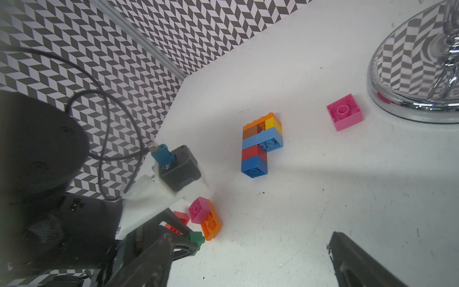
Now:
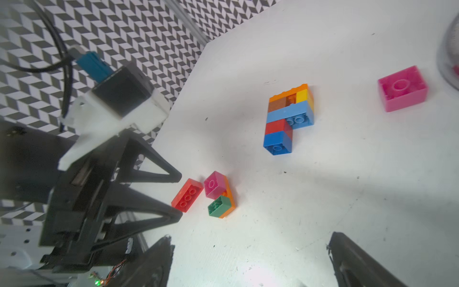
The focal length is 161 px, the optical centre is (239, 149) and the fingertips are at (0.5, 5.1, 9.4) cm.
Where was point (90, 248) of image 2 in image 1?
out of view
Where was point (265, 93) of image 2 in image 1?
[240, 122]
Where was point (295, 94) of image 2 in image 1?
[264, 122]
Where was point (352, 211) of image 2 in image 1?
[322, 220]
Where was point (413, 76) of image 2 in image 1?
[351, 102]
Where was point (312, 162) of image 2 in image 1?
[286, 180]
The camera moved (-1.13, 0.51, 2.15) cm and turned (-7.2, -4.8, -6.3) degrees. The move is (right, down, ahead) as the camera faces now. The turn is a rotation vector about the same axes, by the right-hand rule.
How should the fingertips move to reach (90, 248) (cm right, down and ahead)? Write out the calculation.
In image 1: out of view, so can't triangulate
Estimated depth ≈ 13.7 cm
Right of the camera ≈ -12.9 cm
Down from the camera ≈ 7.9 cm
From the fingertips = (right, down, depth) - fingertips = (-12.9, 7.9, 13.7) - (0.5, 5.1, 9.4) = (-13.4, 2.8, 4.3) cm
Is that point where the fingertips would close? no
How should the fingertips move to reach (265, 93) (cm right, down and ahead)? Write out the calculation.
In image 1: (240, 122)
Lens distortion: small
With the camera's turn undone = (240, 122) rotated by (7.2, 4.8, 6.3) degrees = (258, 102)
Disparity in y = 102 - 93 = 9 px, too small to triangulate
Estimated depth ≈ 31.1 cm
Right of the camera ≈ 4.9 cm
Down from the camera ≈ -10.2 cm
From the fingertips = (right, down, depth) - fingertips = (4.9, -10.2, 31.1) - (0.5, 5.1, 9.4) = (4.4, -15.3, 21.7) cm
Is that point where the fingertips would close? no
